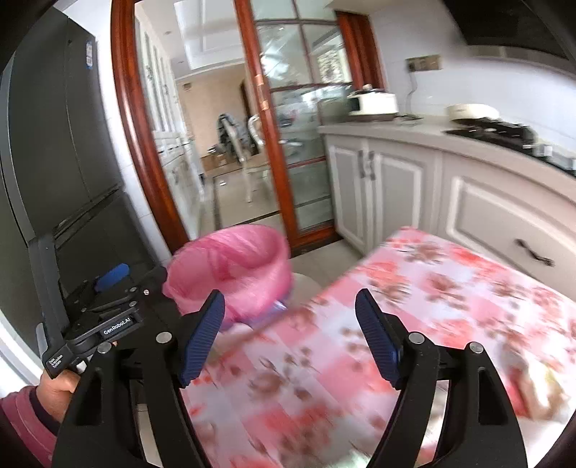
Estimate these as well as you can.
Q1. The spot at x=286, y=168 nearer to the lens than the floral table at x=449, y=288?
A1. nope

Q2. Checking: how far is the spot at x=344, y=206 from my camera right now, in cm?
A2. 122.9 cm

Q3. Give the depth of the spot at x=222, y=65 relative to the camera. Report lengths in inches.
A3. 140.1 in

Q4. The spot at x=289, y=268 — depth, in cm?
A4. 38.0 cm

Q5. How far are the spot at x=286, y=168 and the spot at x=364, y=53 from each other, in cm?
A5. 101.2 cm

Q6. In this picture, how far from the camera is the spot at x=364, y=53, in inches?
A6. 41.5 in

